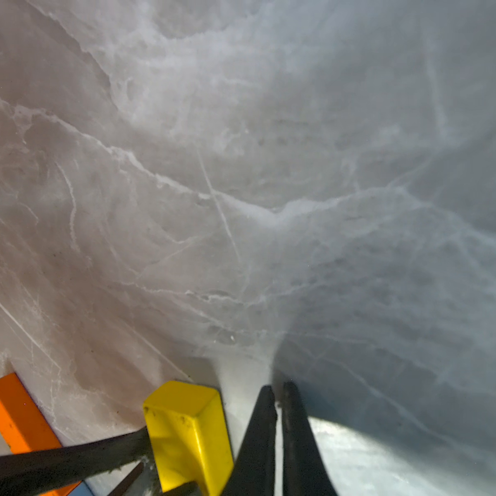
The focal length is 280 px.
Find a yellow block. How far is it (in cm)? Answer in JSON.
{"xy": [184, 416], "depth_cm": 10.1}
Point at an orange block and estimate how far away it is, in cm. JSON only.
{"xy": [16, 416], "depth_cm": 18.6}
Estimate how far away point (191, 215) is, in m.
0.102
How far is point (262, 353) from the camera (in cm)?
9.9
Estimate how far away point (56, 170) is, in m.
0.134
